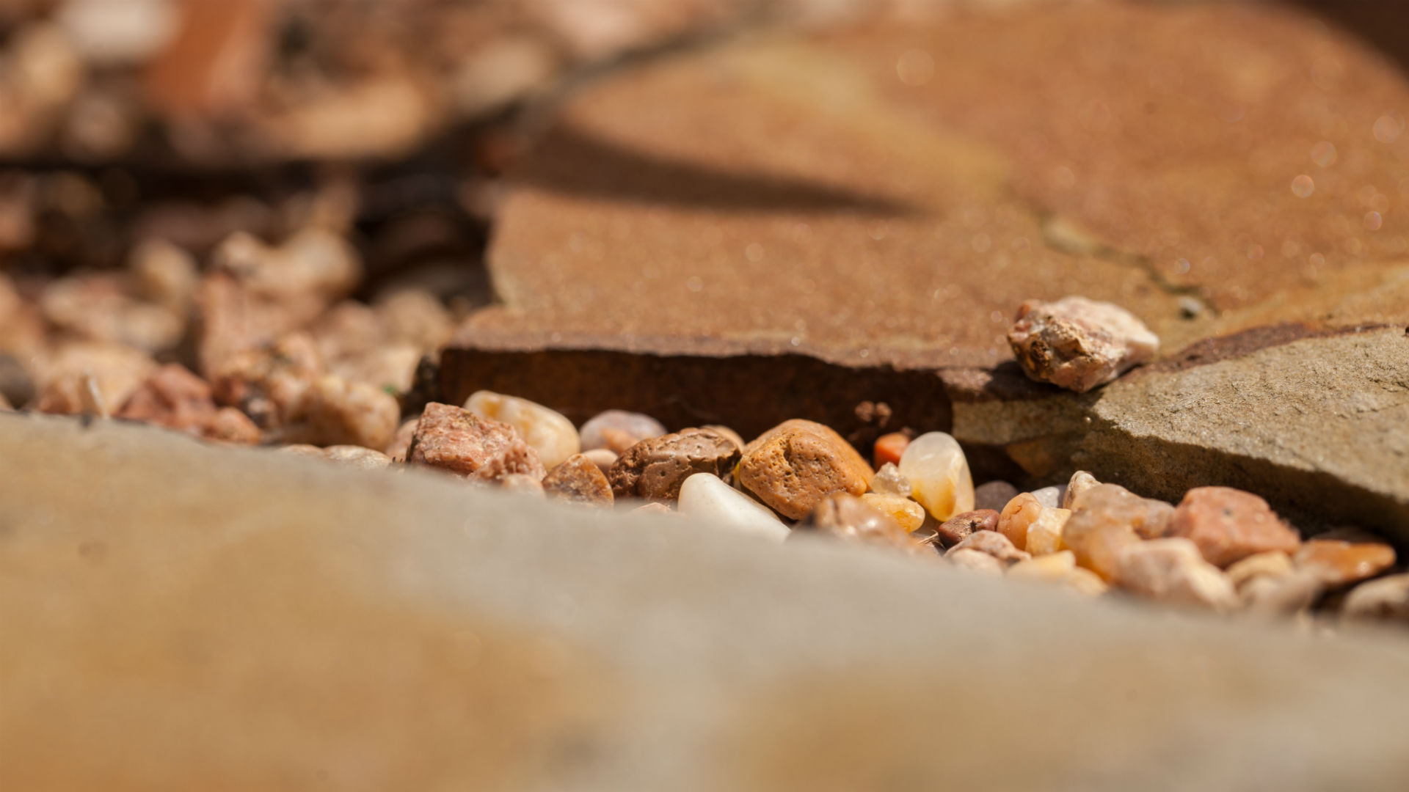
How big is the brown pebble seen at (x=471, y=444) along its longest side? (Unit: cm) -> 1.3
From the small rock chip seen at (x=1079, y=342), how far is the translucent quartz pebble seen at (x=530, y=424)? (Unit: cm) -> 5.7
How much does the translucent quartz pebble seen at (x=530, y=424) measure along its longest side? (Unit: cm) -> 1.3
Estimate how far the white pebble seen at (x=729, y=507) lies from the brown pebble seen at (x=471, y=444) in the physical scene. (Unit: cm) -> 2.6
